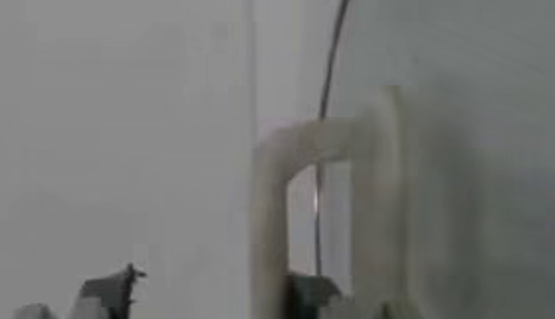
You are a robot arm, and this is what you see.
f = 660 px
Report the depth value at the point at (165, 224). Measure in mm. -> That's 532 millimetres.
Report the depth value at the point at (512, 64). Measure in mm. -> That's 191 millimetres.
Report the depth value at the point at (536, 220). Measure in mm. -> That's 186 millimetres.
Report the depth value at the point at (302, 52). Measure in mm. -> That's 416 millimetres.
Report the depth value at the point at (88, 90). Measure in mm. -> That's 505 millimetres.
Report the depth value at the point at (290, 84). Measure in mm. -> That's 449 millimetres.
